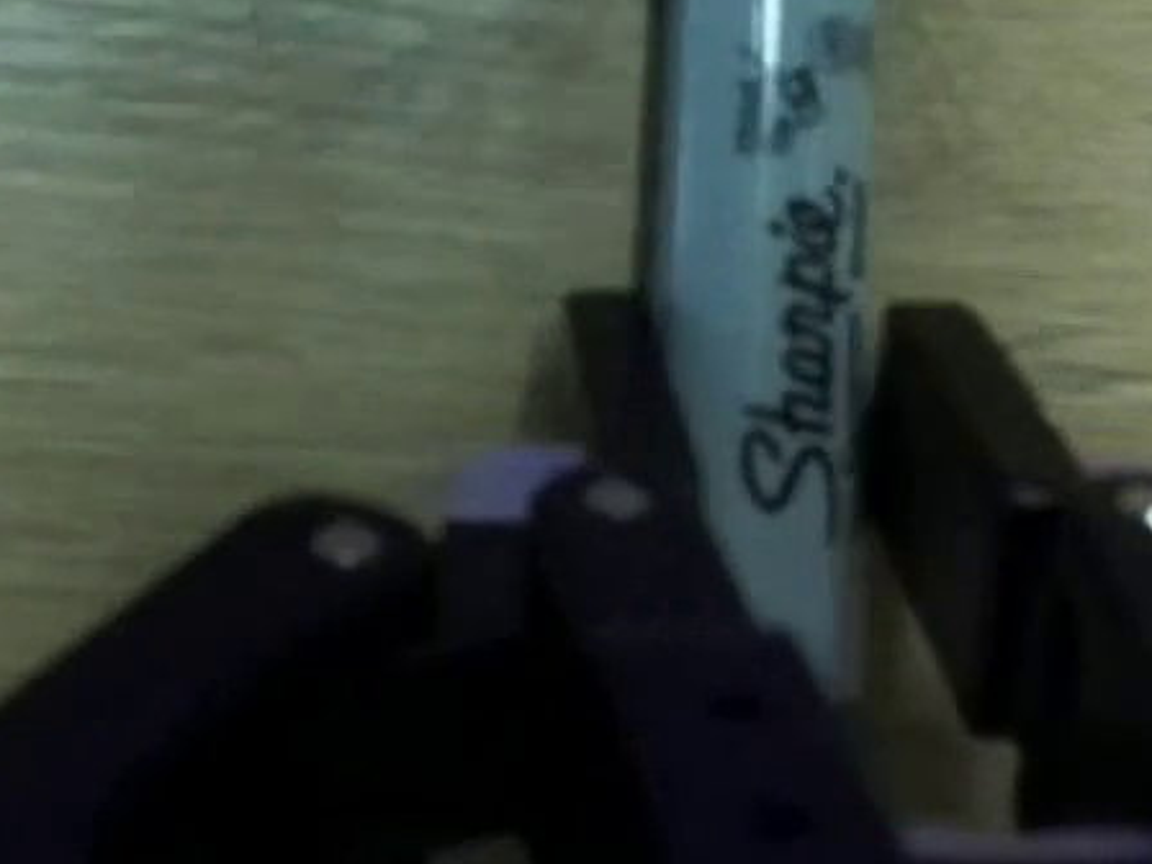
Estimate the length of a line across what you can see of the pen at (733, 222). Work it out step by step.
True span: about 2.0 cm
Edge pixels: (644, 222), (868, 224)
Span in the image = sqrt((868 - 644)^2 + (224 - 222)^2) = 224 px
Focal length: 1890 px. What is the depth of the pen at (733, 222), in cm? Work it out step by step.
Depth = focal length * true span / span in the image = 1890 * 2.0 / 224 = 16.9 cm
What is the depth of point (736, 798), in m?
0.090
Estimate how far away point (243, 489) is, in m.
0.187
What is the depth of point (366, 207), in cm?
18.9
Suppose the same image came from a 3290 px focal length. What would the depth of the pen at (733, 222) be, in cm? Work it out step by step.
Depth = focal length * true span / span in the image = 3290 * 2.0 / 224 = 29.4 cm
